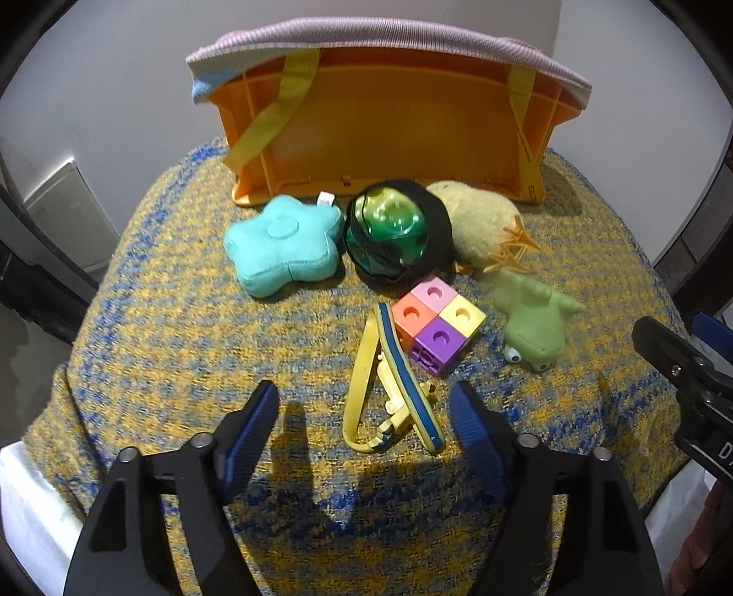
Operator: 30 cm: is the four-coloured block cube at pixel (436, 323) farther than that from the camera? Return JSON.
Robot: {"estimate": false}
Operator: Distance of the yellow strap at pixel (389, 394) from the lens, in centimeters? Return JSON.
Robot: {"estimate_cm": 13.4}
Operator: quick q: the green rubber frog at pixel (535, 320) farther from cam than the surface at (295, 503)? Return JSON.
Robot: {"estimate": true}
Operator: checking depth order, the surface at (479, 444) or the surface at (503, 250) nearer the camera? Return JSON.
Robot: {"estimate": "surface at (479, 444)"}
Operator: Quick one: depth of the orange crate at pixel (389, 134), in centimeters? Return JSON.
Robot: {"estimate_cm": 17.8}
Operator: is the green ball at pixel (386, 232) nearer to camera compared to the surface at (319, 203)
Return JSON.
Robot: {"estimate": true}
Operator: In this picture, how far from the camera is the yellow-and-blue woven cloth at pixel (184, 365), in centimeters? Return JSON.
Robot: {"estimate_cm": 14.1}
Operator: Estimate depth: the teal star cushion at pixel (285, 248). [centimeters] Return JSON.
Robot: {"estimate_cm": 15.8}
